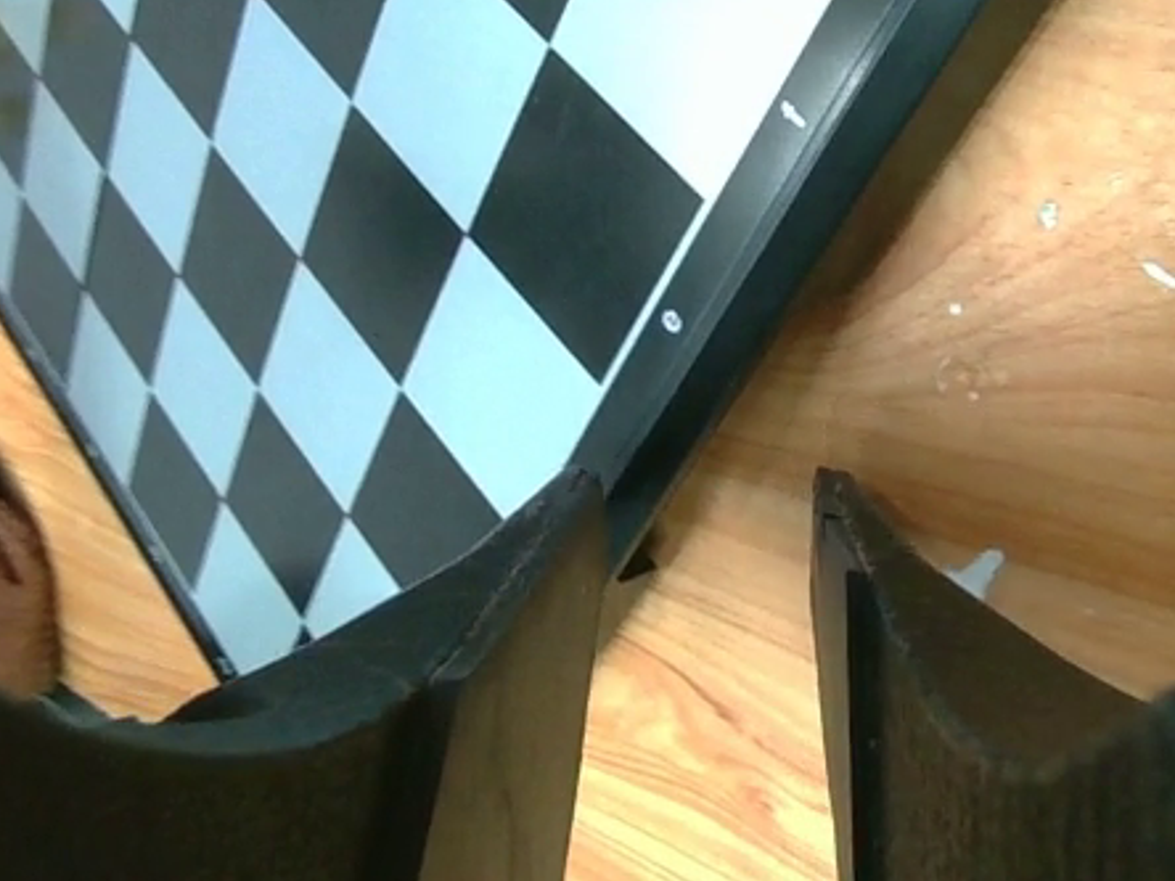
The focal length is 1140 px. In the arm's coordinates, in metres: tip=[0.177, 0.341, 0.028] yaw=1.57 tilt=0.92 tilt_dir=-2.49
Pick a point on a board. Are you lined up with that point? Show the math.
Board: pixel (477, 11)
Going straight down, the gripper lands at: (767, 482)
Offset right in the image ≈ -0.034 m
Offset up in the image ≈ 0.064 m
Image right, in the arm's axes = (cos(yaw), sin(yaw)) = (cos(1.57), sin(1.57)) = (0.001, 1.000)
Image up, in the arm's axes = (-sin(yaw), cos(yaw)) = (-1.000, 0.001)
Move = offset right × image right + offset up × image up = -0.034 × (0.001, 1.000) + 0.064 × (-1.000, 0.001) = (-0.064, -0.034) m
New position = tip + move = (0.177, 0.341) + (-0.064, -0.034) = (0.113, 0.307) m
Length of the move = √((-0.064)² + (-0.034)²) = 0.072 m
Lined up (within 0.02 m)? 0.072 ≥ 0.02, so no
